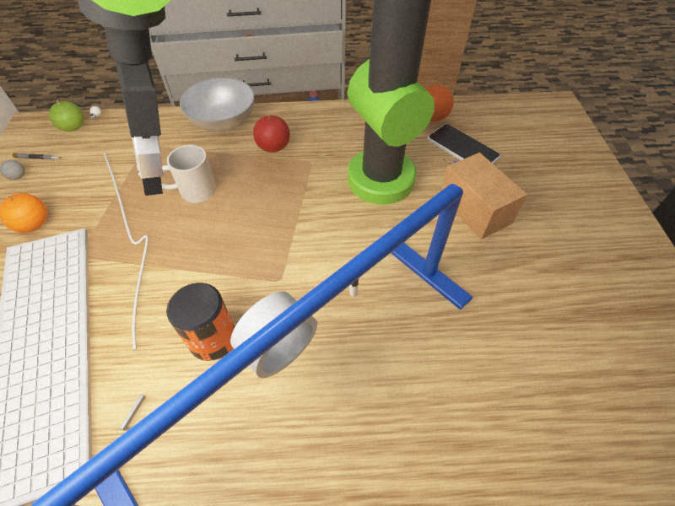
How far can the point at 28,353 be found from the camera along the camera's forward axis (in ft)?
2.06

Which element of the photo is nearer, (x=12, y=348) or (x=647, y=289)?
(x=12, y=348)

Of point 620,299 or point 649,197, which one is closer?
point 620,299

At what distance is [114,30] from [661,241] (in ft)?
2.96

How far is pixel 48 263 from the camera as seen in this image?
0.73 meters

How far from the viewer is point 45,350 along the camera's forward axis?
0.63 meters

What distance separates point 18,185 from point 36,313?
34.0 centimetres

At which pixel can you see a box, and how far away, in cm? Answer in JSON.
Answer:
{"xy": [484, 195], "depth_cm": 73.2}

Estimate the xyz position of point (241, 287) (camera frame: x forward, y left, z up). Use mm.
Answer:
(716, 161, -57)

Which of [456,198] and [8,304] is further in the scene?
[8,304]

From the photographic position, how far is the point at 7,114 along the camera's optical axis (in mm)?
969

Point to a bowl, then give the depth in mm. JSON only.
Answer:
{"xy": [218, 104], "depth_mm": 997}

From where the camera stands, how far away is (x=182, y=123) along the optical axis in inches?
38.24

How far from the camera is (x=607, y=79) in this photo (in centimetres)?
231.0

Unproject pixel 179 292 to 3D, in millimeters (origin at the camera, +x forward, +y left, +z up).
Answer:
(583, 216, -54)

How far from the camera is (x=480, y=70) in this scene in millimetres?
2363

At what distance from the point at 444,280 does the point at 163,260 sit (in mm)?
486

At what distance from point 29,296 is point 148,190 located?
0.31 m

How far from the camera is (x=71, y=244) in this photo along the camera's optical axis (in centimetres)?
74.8
